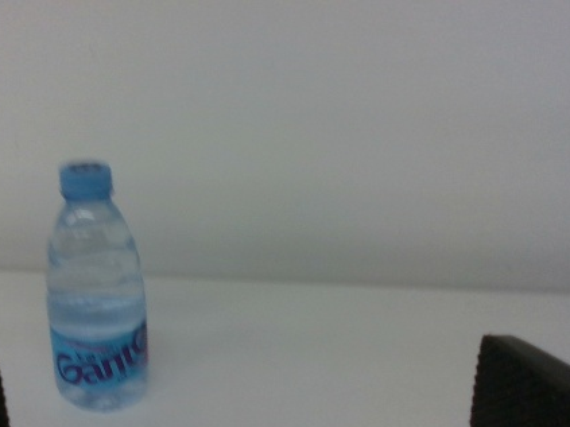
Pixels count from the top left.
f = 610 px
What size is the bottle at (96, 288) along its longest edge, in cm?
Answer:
16.5
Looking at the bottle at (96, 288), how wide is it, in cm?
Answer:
6.2
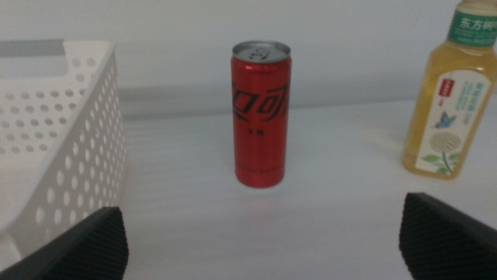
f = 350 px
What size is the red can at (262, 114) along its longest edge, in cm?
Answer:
14.8
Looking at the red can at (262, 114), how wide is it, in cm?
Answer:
5.2
